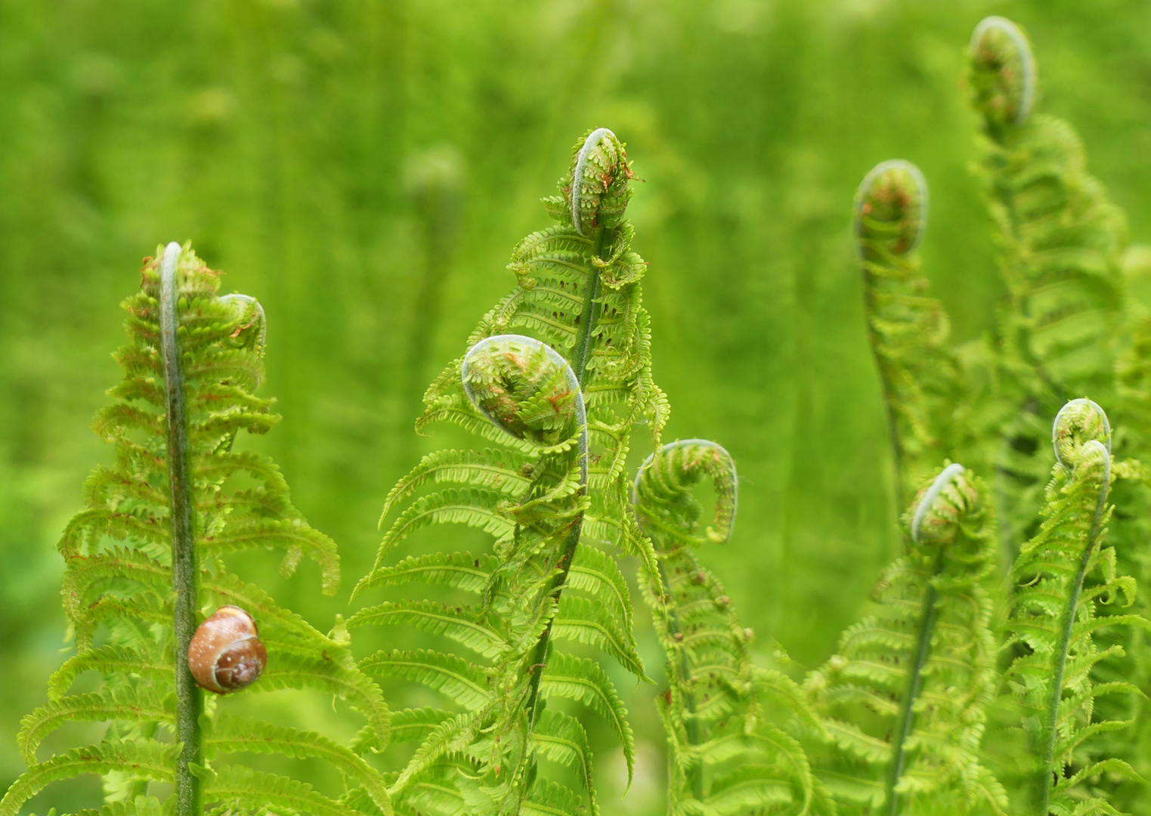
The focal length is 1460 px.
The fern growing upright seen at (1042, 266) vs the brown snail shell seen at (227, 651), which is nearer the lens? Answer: The brown snail shell.
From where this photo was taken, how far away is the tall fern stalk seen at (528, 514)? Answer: 0.330 m.
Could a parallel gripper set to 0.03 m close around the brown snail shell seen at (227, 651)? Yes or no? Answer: Yes.
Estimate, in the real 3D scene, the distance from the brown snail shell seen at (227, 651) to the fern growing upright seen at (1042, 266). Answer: 0.318 m.
